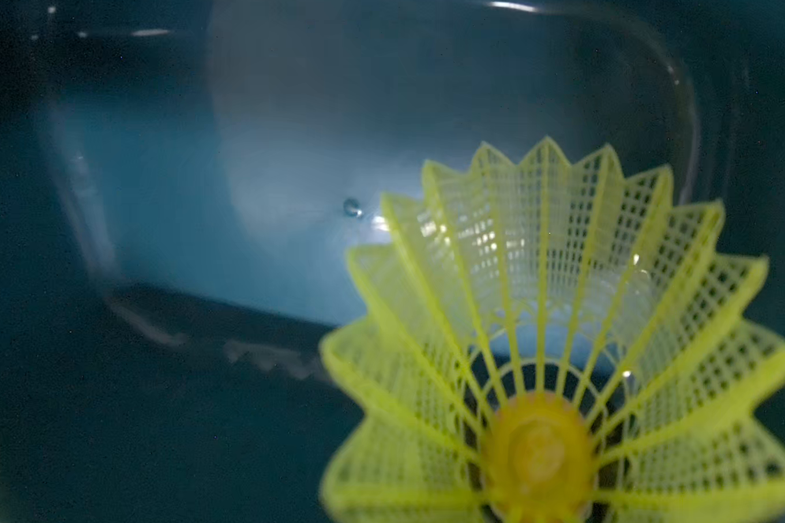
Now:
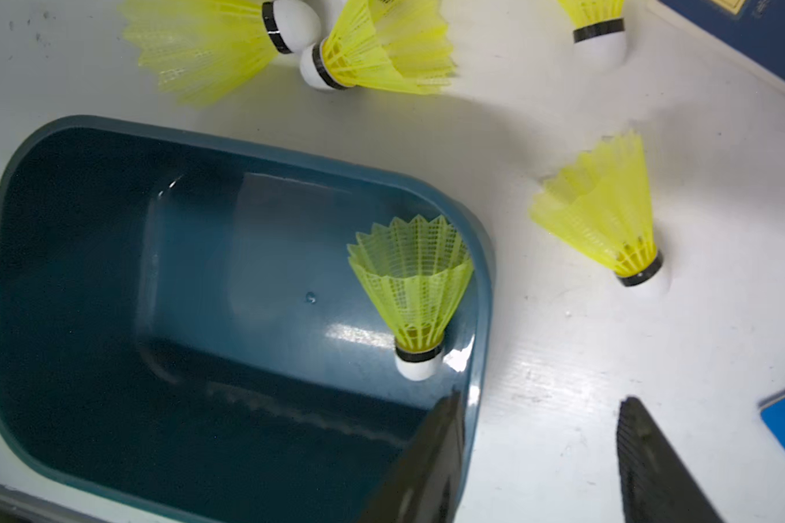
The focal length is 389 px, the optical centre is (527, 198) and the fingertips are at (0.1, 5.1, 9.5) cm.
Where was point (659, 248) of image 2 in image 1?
out of view
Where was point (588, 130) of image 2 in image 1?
out of view
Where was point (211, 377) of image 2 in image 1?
[230, 336]
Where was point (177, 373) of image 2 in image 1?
[176, 333]
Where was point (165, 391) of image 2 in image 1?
[163, 361]
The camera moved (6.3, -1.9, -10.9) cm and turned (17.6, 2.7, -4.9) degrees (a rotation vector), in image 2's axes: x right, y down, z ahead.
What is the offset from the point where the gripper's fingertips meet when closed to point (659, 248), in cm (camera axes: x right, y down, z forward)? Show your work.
Same point in image 1: out of view, so can't triangulate
Depth by eye ≈ 21.2 cm
Right of the camera ≈ 7.2 cm
Down from the camera ≈ 2.5 cm
From the fingertips = (right, down, depth) − fingertips = (7.2, 2.5, 21.2) − (0.1, 5.1, 9.5) = (7.1, -2.6, 11.7) cm
Between the fingers? no
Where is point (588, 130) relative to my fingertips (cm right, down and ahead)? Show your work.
Same point in image 1: out of view, so can't triangulate
Depth by eye ≈ 21.4 cm
Right of the camera ≈ 3.4 cm
Down from the camera ≈ -3.5 cm
From the fingertips = (right, down, depth) − fingertips = (3.4, -3.5, 21.4) − (0.1, 5.1, 9.5) = (3.3, -8.6, 11.9) cm
Between the fingers? no
